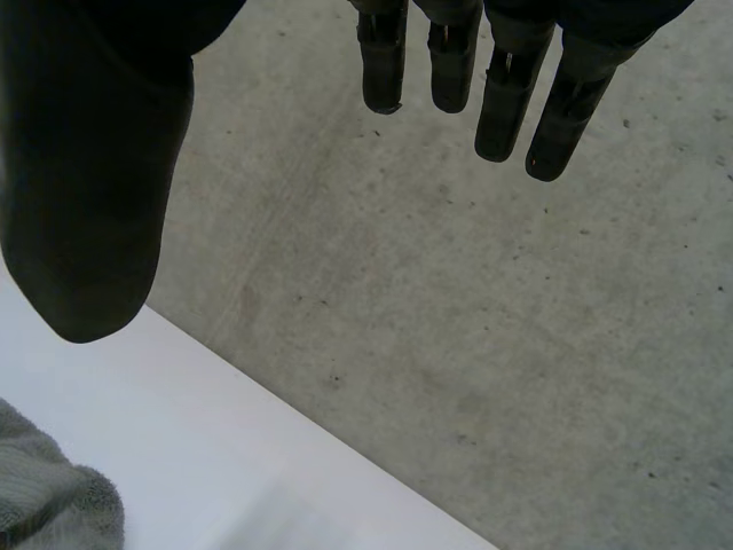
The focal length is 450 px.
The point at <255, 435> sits 0.597 m from the camera.
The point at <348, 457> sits 0.659 m from the camera.
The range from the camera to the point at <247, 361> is 0.721 m.
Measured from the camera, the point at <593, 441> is 0.616 m away.
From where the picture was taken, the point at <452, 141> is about 0.643 m away.
